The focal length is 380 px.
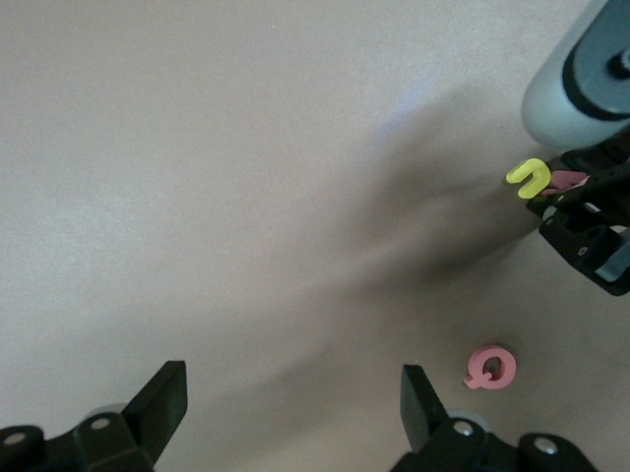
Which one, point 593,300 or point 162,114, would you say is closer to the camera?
point 162,114

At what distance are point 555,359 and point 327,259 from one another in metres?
0.189

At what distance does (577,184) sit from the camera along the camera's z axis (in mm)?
260

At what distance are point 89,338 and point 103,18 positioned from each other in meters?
0.223

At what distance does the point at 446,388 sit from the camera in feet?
0.936

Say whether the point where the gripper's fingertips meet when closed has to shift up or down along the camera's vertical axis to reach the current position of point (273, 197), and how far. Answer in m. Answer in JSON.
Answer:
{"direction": "up", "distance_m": 0.092}

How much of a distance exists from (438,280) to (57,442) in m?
0.236

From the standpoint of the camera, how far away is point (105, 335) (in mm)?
276

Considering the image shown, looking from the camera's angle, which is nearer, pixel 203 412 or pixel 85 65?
pixel 85 65

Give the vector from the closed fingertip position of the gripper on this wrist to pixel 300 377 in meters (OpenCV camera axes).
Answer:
(-0.003, 0.039, 0.118)

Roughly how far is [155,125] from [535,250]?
0.283 meters

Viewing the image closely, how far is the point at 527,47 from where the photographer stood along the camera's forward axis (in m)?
0.259

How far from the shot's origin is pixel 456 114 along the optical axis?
10.36 inches

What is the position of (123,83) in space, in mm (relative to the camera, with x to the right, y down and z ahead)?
(-132, -107, 257)

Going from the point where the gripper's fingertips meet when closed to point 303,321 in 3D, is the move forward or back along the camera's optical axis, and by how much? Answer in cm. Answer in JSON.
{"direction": "forward", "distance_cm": 11.3}

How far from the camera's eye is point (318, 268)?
0.897ft

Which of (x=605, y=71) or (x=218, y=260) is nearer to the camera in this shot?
(x=605, y=71)

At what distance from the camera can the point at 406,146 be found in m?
0.265

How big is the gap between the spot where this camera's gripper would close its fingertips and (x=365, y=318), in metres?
0.123

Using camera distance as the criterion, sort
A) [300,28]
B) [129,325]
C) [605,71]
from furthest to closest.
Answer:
[129,325] → [300,28] → [605,71]

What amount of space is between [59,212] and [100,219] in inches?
1.15

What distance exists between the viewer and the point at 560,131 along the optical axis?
14.7cm

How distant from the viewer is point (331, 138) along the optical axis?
10.38 inches

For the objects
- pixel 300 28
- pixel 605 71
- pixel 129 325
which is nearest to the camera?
pixel 605 71

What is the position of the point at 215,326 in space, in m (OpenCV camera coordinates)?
(-0.075, 0.063, 0.277)

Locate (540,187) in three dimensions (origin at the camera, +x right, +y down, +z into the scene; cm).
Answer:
(15.3, -3.6, 26.0)

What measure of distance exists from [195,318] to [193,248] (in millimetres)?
51
